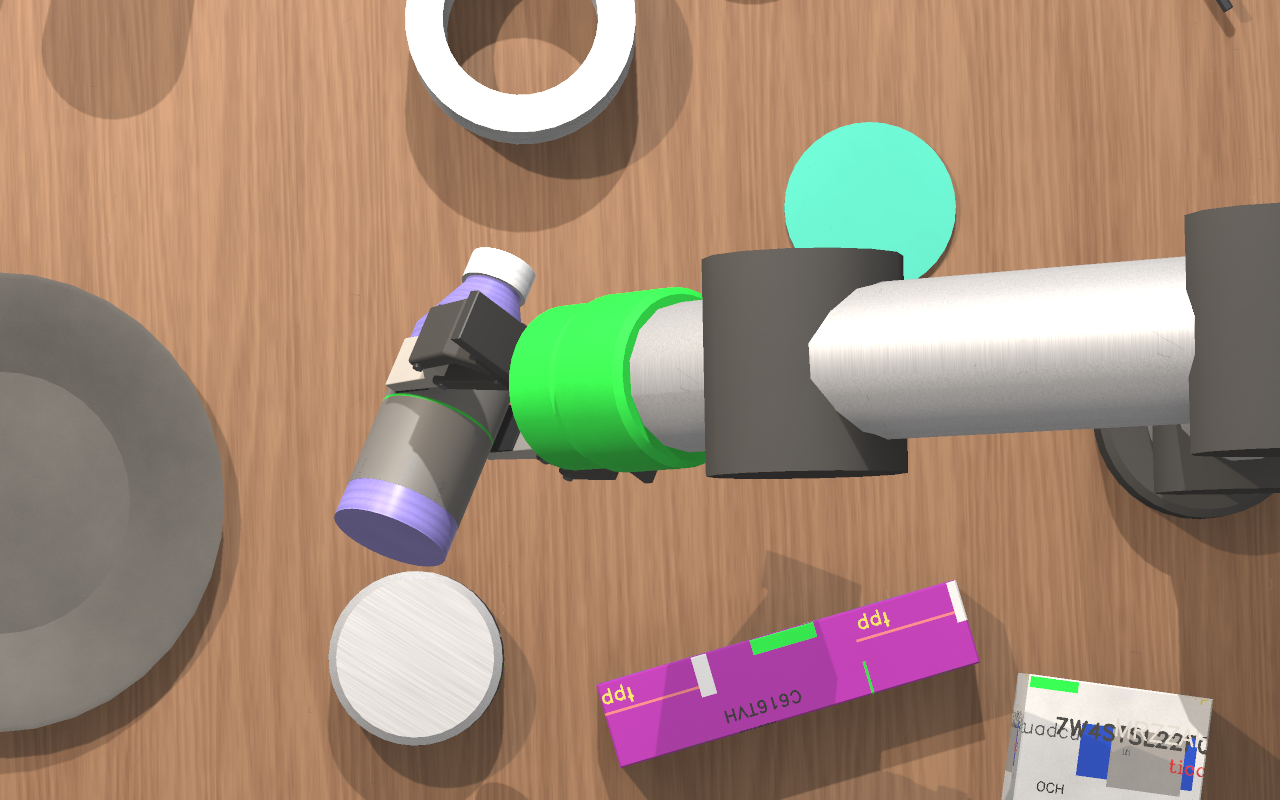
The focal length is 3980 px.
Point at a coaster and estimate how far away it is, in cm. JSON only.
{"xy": [872, 195], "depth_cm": 198.4}
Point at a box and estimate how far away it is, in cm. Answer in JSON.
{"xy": [788, 673], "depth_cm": 193.9}
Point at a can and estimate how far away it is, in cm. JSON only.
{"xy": [416, 658], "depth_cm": 193.9}
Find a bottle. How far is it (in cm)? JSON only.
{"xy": [431, 442], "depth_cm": 170.2}
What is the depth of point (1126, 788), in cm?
191.4
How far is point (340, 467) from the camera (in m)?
1.98
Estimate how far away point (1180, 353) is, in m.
1.43
